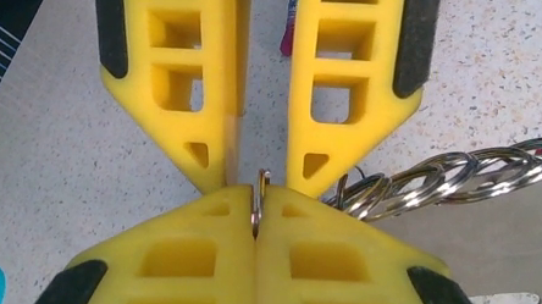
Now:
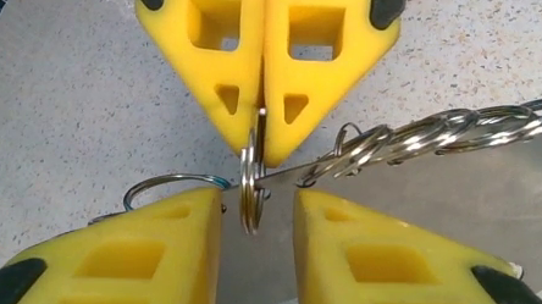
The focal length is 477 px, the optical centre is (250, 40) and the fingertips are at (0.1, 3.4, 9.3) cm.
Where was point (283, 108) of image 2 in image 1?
[303, 165]
